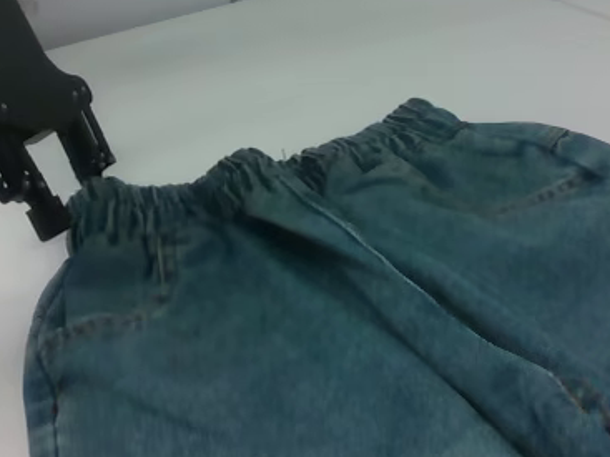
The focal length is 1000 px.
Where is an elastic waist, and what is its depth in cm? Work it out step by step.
Position in the image: (115, 210)
Edges: (74, 220), (461, 123)
Span in pixels = √((461 − 74)² + (220 − 123)²) = 399 px
True span ≈ 23.8 cm
Distance from the camera = focal length × true span / span in pixels = 1000 × 23.8 / 399 = 59.6 cm
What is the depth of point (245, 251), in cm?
53.1
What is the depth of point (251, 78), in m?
0.76
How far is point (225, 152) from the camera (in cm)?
64.9
